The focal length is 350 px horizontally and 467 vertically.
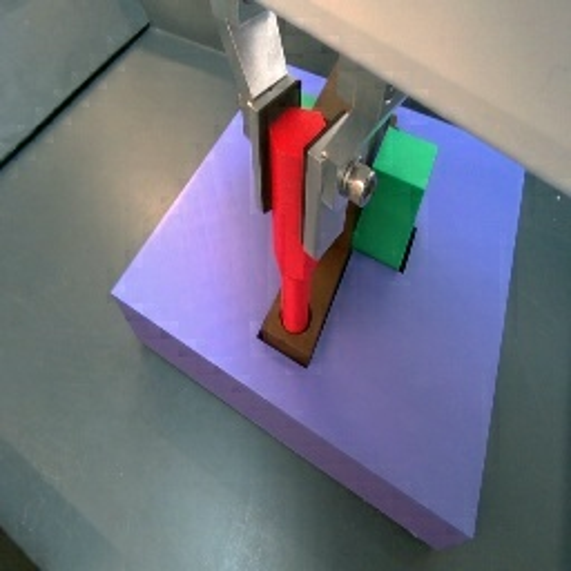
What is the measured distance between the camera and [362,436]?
18.5cm

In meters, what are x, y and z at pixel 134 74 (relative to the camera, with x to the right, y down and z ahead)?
(-0.178, -0.196, 0.427)

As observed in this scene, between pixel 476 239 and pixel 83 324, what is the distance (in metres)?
0.301

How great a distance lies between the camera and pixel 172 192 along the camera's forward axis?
13.36 inches

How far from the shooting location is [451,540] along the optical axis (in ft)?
0.586

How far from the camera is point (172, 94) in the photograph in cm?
40.7

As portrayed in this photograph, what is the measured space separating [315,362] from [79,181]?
288mm

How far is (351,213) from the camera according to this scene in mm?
208

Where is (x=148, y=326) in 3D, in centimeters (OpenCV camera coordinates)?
(-8.6, 2.1, 23.0)

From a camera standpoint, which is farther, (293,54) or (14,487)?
(293,54)

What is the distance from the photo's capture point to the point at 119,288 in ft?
0.747

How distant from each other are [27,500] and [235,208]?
0.200m

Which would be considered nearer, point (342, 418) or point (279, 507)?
point (342, 418)

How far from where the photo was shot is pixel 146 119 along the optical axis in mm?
389

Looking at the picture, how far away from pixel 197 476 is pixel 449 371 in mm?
165

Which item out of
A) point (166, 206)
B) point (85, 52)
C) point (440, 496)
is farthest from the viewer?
point (85, 52)

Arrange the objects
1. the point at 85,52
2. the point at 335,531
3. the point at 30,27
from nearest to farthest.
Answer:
the point at 335,531, the point at 30,27, the point at 85,52

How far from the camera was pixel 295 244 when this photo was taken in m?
0.156

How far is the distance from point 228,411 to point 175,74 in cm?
32.9

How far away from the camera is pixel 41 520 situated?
0.219 metres

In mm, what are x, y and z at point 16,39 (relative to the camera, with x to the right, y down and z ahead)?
(-286, -201, 376)

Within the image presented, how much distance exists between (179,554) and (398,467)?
13.6 cm

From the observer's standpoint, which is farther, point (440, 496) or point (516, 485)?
point (516, 485)
